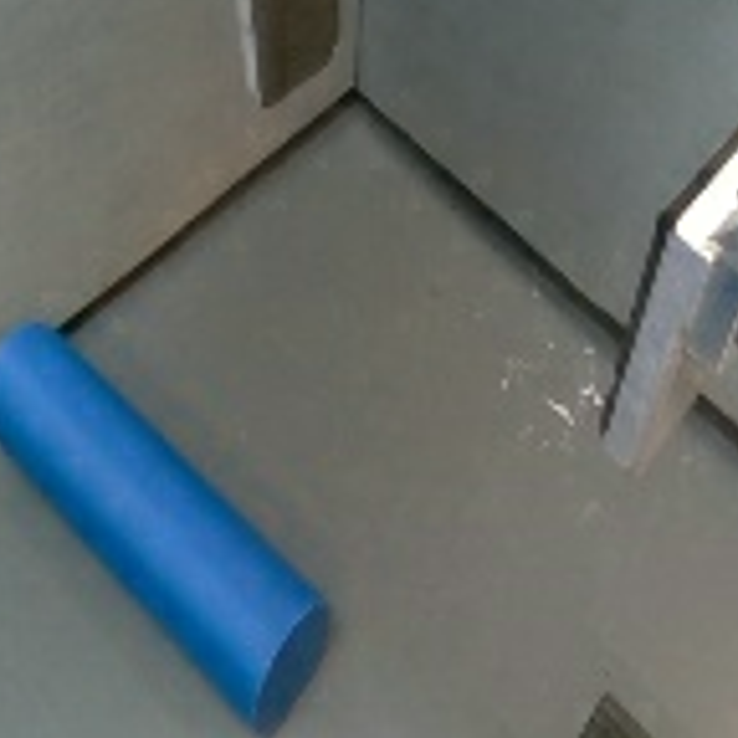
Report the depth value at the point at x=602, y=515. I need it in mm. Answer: 317
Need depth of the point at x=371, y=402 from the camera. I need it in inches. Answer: 13.6
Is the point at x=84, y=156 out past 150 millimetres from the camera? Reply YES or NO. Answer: YES.
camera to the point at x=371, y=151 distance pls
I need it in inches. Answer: 16.5
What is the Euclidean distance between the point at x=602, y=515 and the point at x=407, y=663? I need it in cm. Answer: 9.1
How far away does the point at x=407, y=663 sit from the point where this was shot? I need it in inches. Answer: 11.5
